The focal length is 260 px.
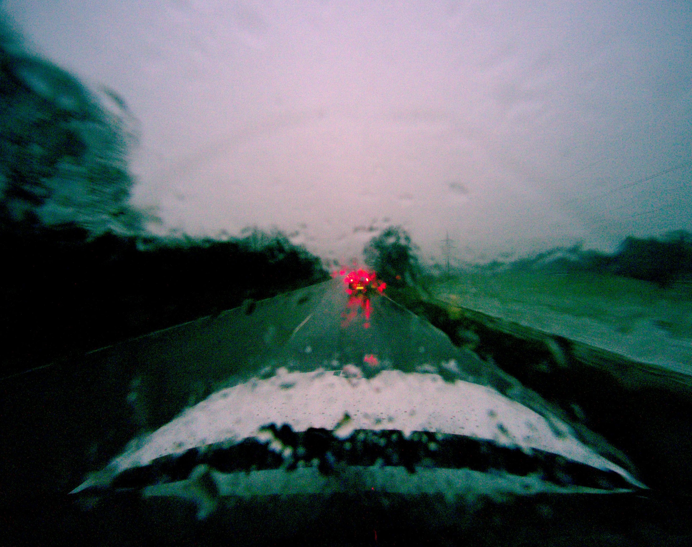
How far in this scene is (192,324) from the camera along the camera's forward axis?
8452 mm

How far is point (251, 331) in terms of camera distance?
279 inches

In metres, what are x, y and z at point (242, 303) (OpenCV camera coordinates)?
(-5.71, 1.63, 13.63)

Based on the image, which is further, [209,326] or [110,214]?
[110,214]

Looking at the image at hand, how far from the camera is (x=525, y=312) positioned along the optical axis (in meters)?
25.5

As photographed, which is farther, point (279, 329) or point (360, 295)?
point (360, 295)

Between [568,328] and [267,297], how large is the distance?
21477 mm

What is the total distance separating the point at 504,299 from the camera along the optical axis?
1490 inches

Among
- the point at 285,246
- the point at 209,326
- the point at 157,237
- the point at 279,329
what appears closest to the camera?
the point at 279,329

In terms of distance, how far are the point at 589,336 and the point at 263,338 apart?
788 inches

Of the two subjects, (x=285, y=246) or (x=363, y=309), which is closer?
(x=363, y=309)

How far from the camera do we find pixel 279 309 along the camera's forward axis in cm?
1102

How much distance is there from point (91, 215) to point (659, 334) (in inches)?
1268

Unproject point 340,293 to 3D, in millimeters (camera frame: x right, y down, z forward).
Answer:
(-770, 1500, 18644)

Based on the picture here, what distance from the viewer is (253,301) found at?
571 inches

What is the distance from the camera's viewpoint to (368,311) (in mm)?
18515

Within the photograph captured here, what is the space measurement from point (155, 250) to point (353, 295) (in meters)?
12.3

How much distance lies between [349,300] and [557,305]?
27.4 m

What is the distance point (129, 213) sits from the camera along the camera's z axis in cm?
1288

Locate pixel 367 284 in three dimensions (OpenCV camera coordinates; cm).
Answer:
(122, 85, 1868)

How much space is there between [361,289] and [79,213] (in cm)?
1508

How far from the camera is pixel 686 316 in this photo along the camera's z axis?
21.8 metres

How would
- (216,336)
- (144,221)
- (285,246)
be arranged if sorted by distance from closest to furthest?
(216,336) → (144,221) → (285,246)
